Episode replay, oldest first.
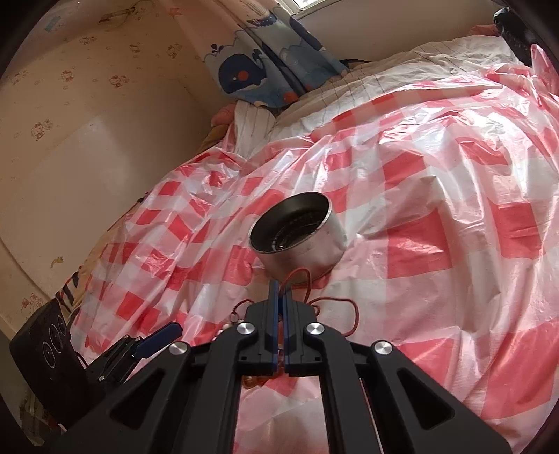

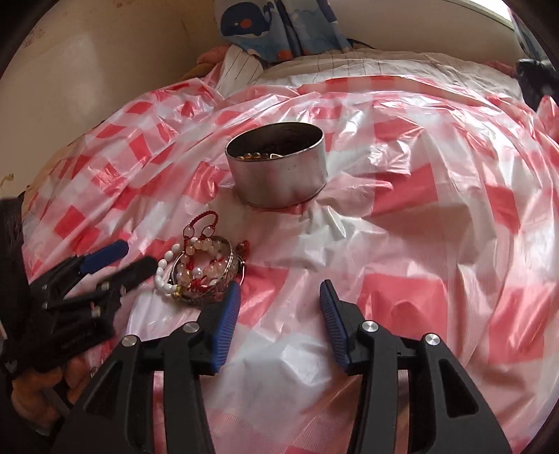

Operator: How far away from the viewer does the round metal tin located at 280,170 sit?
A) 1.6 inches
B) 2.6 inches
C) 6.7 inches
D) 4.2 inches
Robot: C)
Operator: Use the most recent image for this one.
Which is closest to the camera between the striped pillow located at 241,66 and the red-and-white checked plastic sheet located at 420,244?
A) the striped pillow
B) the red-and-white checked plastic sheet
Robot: B)
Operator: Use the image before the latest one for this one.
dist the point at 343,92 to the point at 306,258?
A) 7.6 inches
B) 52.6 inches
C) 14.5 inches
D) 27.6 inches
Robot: D)
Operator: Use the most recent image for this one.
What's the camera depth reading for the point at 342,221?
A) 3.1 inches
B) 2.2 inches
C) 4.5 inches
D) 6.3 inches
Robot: D)
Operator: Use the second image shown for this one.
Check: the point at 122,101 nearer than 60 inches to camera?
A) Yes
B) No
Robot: A)
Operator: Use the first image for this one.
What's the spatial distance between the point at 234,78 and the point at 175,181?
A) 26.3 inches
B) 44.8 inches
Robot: A)
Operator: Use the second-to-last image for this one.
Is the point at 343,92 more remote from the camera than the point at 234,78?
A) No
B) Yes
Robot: A)
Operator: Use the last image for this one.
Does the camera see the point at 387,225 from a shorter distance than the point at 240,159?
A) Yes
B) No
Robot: A)
